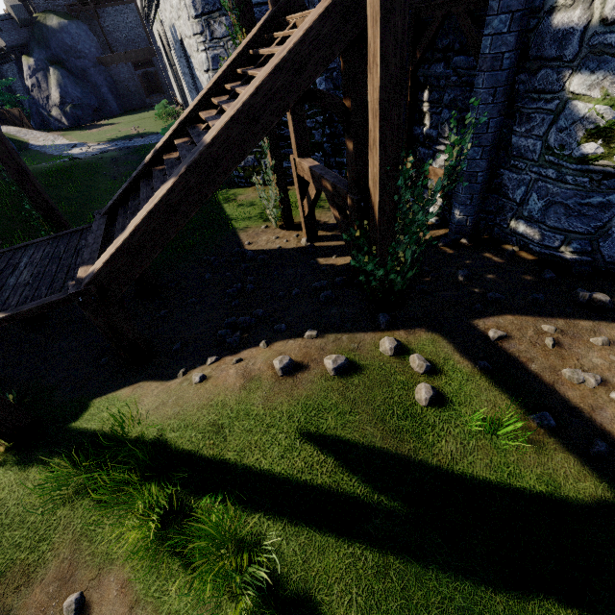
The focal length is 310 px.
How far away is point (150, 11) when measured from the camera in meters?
23.4

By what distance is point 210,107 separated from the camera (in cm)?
652

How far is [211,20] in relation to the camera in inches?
413

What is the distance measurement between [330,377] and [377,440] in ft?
3.45

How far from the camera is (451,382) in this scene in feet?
14.5

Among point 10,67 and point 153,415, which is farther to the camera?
point 10,67

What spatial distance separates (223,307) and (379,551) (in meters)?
5.63

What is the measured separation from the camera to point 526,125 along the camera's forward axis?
223 inches

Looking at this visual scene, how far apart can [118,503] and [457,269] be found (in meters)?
6.80

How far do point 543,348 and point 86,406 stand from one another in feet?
23.3

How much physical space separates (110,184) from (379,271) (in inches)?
680

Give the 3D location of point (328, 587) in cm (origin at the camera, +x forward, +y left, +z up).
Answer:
(285, -19, -260)

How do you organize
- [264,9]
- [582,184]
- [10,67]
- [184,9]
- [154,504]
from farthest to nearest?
1. [10,67]
2. [184,9]
3. [264,9]
4. [582,184]
5. [154,504]

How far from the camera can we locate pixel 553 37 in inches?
190

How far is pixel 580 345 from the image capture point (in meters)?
4.57

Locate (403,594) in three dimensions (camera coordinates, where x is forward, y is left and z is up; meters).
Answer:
(2.83, -0.88, -2.64)

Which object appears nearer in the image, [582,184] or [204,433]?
[204,433]

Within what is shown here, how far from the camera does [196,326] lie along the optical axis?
22.3 ft

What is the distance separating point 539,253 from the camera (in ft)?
20.8

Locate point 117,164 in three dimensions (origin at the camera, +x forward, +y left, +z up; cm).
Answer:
(1981, 1223, 919)

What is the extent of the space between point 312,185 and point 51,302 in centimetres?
578

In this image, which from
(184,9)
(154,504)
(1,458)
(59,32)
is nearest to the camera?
(154,504)

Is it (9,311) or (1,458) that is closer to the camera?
(1,458)
